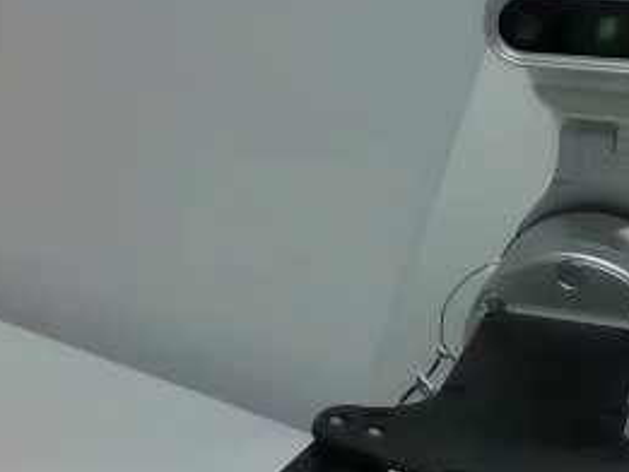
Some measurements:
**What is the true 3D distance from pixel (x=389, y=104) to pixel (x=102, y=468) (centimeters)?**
About 27.5 centimeters

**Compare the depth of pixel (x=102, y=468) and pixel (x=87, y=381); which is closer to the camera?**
Pixel (x=102, y=468)

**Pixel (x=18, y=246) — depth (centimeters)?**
About 83.4 centimeters

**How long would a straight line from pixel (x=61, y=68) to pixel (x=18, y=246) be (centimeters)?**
About 10.6 centimeters

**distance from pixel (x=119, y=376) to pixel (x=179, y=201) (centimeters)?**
About 10.9 centimeters

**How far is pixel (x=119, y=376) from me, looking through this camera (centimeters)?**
About 77.8 centimeters

